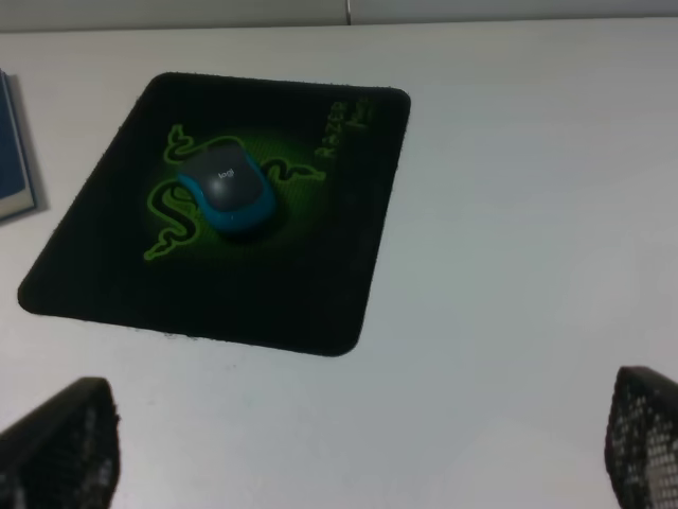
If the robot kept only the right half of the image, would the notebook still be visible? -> No.
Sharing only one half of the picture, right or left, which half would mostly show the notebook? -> Left.
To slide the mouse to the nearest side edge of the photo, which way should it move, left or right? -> Left.
